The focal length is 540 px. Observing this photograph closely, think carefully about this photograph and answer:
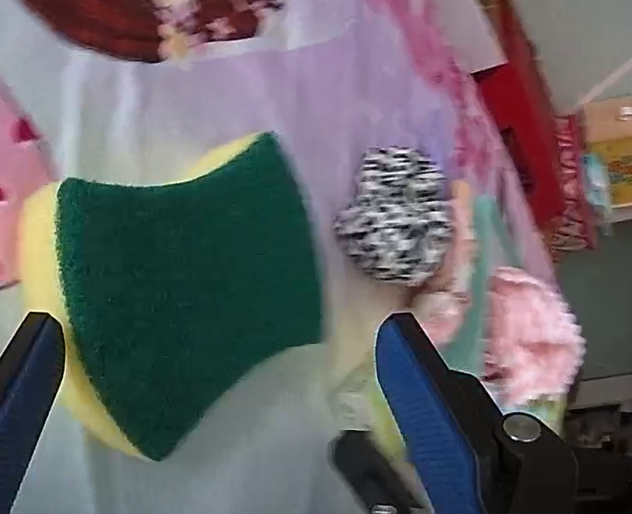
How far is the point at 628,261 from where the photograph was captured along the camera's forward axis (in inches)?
52.91

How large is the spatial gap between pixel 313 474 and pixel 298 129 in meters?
0.155

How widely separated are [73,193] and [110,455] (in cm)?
8.0

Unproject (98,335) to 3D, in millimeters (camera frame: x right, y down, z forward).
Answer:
(-49, 19, 116)

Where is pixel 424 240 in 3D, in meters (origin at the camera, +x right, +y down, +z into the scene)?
(0.051, -0.007, 0.250)

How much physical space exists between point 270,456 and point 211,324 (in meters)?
0.086

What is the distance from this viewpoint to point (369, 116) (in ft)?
1.028

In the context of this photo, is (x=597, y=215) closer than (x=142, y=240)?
No

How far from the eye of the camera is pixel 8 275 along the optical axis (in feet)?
0.408

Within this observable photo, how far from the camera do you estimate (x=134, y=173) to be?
0.529ft

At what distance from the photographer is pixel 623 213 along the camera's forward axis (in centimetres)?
101.7

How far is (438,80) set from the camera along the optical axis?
0.450 meters

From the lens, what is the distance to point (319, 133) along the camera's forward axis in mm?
257

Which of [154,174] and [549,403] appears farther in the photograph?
[549,403]

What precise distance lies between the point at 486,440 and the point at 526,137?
723mm

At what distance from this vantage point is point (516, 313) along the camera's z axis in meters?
0.412

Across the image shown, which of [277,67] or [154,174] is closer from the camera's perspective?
[154,174]

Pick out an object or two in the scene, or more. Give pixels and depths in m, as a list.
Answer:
- sponge (180,294): 0.135 m
